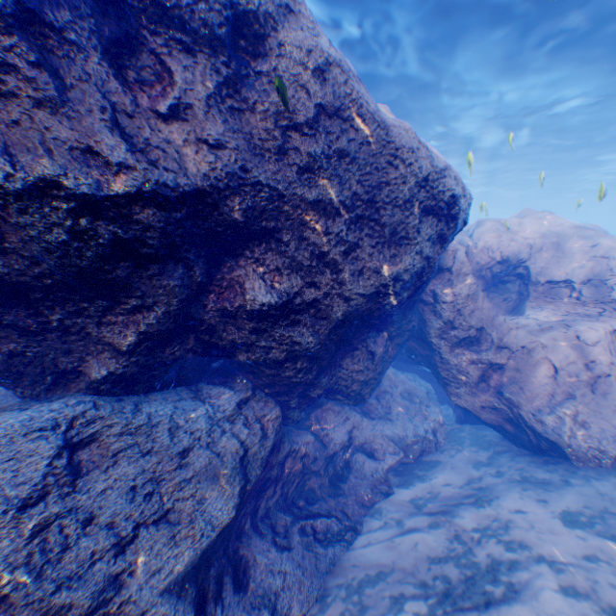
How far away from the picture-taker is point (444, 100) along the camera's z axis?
49.1 ft

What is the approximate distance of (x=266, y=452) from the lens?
511cm

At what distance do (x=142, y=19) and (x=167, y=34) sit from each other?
0.24 meters

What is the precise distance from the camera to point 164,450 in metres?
3.95

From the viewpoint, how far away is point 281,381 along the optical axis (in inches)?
205

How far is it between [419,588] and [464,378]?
4196mm

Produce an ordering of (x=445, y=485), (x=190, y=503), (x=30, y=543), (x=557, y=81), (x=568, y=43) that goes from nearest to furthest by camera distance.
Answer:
(x=30, y=543), (x=190, y=503), (x=445, y=485), (x=568, y=43), (x=557, y=81)

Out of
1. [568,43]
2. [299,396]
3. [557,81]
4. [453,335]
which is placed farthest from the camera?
[557,81]

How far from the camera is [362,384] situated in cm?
659

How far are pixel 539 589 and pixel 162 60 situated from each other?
23.9ft

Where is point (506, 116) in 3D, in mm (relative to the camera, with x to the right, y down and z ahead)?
(10688, -10274, 16562)

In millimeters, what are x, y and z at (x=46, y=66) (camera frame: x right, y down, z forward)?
(-2141, -1975, 2523)

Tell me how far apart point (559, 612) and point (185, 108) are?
6761mm

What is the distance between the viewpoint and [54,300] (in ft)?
10.0

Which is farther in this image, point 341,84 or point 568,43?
point 568,43

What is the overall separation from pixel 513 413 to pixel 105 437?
750cm

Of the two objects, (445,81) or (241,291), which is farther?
(445,81)

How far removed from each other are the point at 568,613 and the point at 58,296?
6293mm

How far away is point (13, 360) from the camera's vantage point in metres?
3.26

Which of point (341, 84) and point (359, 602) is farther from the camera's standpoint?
point (359, 602)

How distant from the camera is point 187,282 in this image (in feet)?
12.0

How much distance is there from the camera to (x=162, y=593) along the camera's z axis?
10.9 ft

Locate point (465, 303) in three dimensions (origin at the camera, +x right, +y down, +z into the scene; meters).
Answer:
(3.49, -0.10, 6.82)
